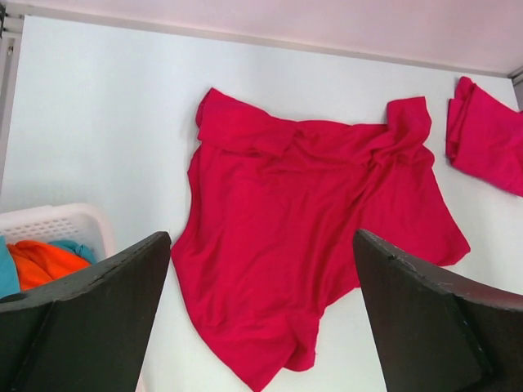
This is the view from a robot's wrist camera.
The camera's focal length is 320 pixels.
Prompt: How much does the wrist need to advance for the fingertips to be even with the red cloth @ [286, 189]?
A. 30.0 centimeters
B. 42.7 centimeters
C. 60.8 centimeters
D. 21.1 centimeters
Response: A

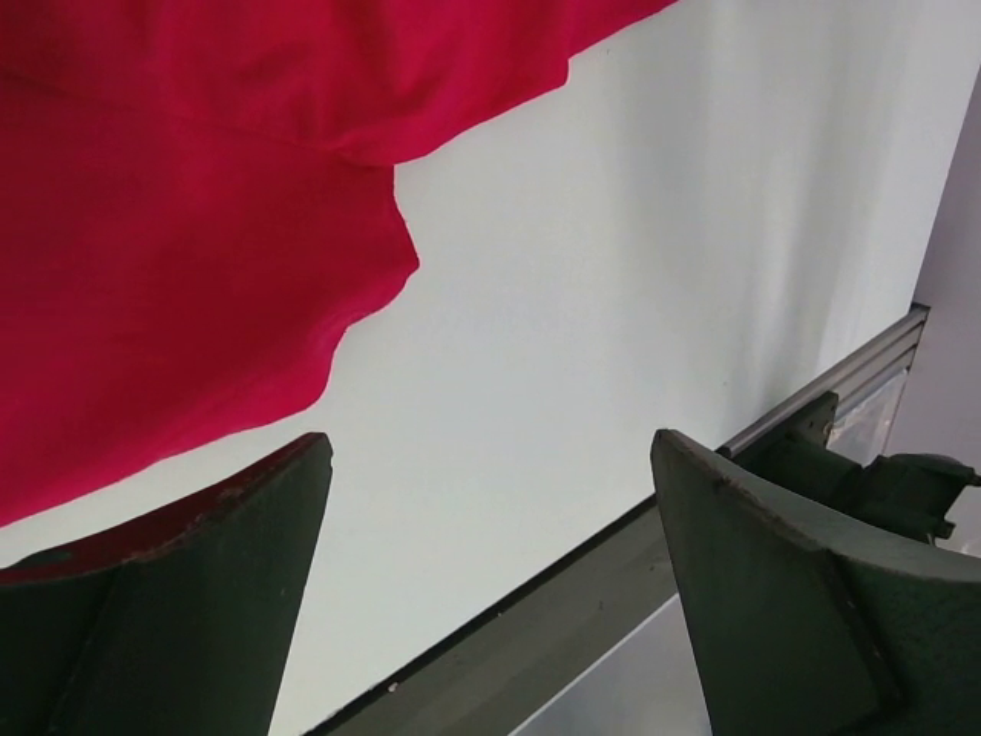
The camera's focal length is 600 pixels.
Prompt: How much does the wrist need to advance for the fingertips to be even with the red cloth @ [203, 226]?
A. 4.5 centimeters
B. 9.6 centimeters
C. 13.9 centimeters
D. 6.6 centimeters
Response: D

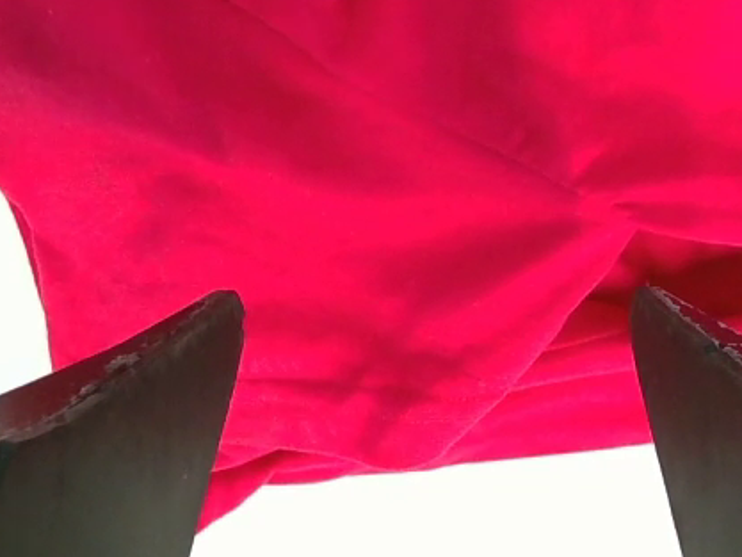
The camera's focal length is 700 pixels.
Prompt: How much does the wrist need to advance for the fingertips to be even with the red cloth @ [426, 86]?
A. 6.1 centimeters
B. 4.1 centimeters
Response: B

